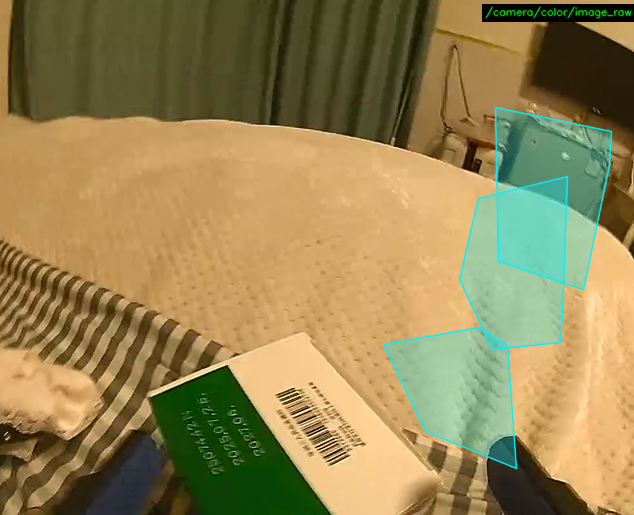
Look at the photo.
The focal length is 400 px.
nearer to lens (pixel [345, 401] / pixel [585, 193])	Pixel [345, 401].
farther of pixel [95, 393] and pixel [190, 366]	Pixel [190, 366].
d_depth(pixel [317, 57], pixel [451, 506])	1903mm.
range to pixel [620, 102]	1435mm.
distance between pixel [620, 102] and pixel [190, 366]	2171mm.
